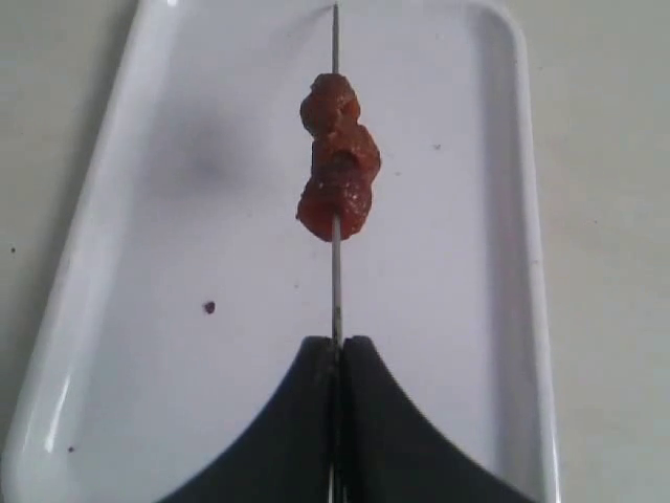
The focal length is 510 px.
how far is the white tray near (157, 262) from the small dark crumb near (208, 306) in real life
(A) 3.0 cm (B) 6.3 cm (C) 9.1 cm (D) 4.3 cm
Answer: A
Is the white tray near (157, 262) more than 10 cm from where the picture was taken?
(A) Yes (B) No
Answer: A
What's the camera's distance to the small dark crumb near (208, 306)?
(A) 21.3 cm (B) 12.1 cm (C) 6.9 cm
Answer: A
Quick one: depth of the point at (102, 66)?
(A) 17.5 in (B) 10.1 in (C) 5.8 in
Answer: B
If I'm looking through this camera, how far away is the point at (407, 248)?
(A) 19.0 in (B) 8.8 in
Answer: B
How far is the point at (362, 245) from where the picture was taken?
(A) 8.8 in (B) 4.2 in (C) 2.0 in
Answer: A
